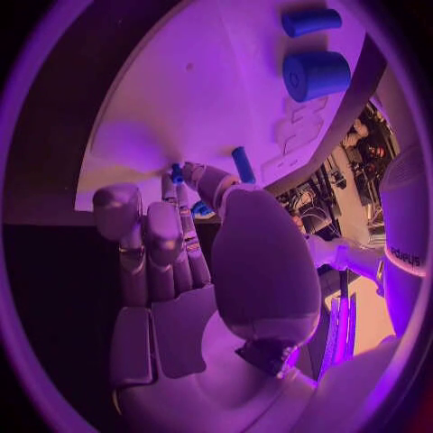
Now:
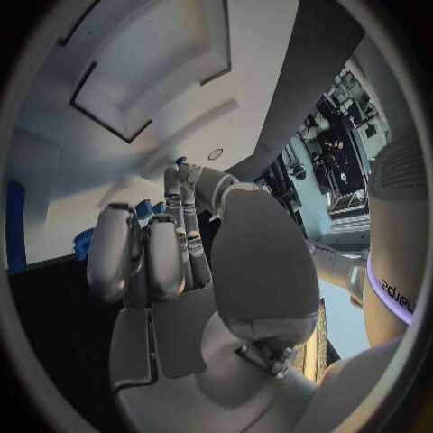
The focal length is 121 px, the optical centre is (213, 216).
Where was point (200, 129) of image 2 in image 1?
[293, 151]
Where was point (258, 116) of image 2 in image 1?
[315, 144]
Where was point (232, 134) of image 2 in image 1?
[302, 153]
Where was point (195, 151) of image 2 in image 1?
[286, 160]
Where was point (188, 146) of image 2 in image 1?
[286, 158]
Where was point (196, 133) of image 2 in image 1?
[291, 153]
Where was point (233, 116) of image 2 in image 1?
[305, 145]
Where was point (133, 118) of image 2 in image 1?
[288, 148]
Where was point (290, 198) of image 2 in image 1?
[331, 202]
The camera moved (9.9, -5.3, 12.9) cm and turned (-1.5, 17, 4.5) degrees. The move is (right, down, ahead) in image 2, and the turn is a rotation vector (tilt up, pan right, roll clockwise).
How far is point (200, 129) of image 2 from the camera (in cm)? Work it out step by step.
In image 1: (293, 151)
Lens distortion: too large to triangulate
Estimated depth ≈ 10.1 cm
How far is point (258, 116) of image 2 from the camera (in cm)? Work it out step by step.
In image 1: (315, 144)
Lens distortion: too large to triangulate
Estimated depth ≈ 12.9 cm
